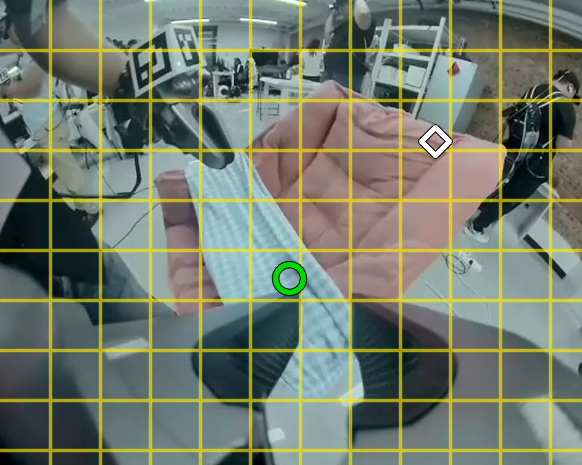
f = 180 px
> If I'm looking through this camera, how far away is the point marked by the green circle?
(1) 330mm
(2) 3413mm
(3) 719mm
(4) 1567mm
1
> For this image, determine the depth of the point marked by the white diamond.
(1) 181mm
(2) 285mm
2
